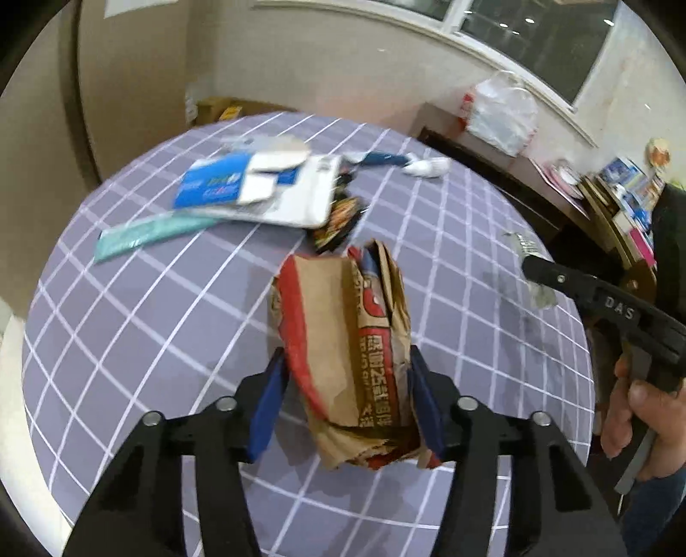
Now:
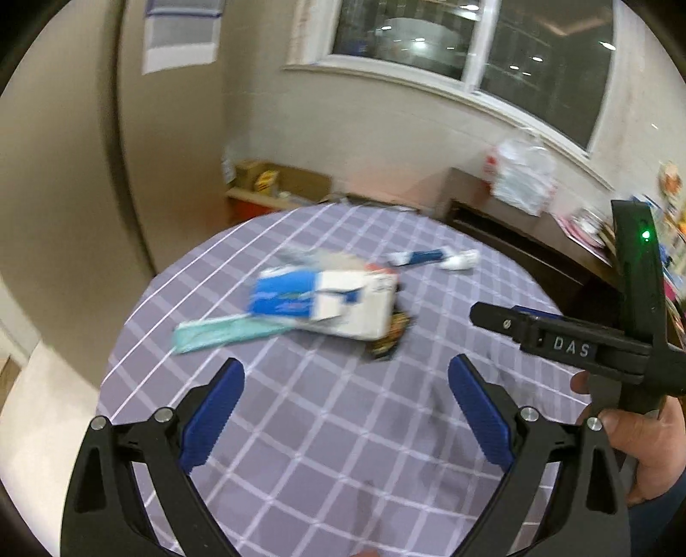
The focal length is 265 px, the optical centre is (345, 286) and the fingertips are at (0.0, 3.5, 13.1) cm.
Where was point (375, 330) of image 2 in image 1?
[314, 215]
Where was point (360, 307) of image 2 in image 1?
[296, 189]
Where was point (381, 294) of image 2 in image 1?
[321, 175]
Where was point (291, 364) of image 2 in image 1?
[215, 262]
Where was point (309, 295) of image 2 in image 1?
[238, 177]
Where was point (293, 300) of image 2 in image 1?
[221, 186]
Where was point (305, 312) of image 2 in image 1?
[232, 195]
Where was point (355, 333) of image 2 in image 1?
[290, 220]
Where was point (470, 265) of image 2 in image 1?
[436, 172]
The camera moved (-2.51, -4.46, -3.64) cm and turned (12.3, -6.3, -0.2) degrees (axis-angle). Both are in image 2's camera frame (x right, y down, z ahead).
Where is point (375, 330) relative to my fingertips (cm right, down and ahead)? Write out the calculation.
Match in image 1: (314, 215)
Lens distortion: small
Corrected for the turn = (314, 215) rotated by (-12.3, 6.3, 0.2) degrees = (344, 274)
Disparity in y = 274 − 330 = -56 px
Pixels from centre = 274 − 286 = -12 px
Depth = (focal length × move down − pixels from centre × move ahead) / disparity = (265 × (-4.46) − (-12) × (-3.64)) / (-56) = (-1181.9 − 43.68) / (-56) = -1225.58 / (-56) = 21.9 cm
Right of the camera ≈ 2.6 cm
Down from the camera ≈ 3.7 cm
Offset = (right, down, depth) − fingertips = (2.6, 3.7, 21.9) − (0.0, 3.5, 13.1) = (2.6, 0.2, 8.8) cm
If I closed now, would that point be between the fingertips? no
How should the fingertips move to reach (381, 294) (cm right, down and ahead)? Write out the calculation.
Match in image 1: (321, 175)
Lens distortion: too large to triangulate
Depth ≈ 21.6 cm
Right of the camera = (x − centre x) × depth / focal length = (381 − 345) × 21.6 / 265 = 2.9 cm
Down from the camera = (y − centre y) × depth / focal length = (294 − 286) × 21.6 / 265 = 0.7 cm
Offset = (right, down, depth) − fingertips = (2.9, 0.7, 21.6) − (0.0, 3.5, 13.1) = (2.9, -2.8, 8.5) cm
If I closed now, would that point be between the fingertips? no
